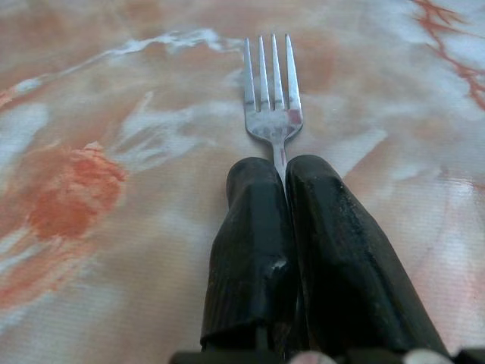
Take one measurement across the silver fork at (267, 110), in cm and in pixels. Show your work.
Physical span ≈ 2.5 cm
Opposite edges: (245, 113), (300, 107)
Span in pixels = √((300 - 245)² + (113 - 107)²) = 55 px
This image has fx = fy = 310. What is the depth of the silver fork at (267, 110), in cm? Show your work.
Distance = focal length × physical span / span in pixels = 310 × 2.5 / 55 = 14.1 cm
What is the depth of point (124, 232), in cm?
10.7
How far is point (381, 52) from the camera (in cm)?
15.7
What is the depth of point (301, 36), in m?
0.171
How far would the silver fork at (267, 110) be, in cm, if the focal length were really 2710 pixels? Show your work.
Distance = focal length × physical span / span in pixels = 2710 × 2.5 / 55 = 123.2 cm
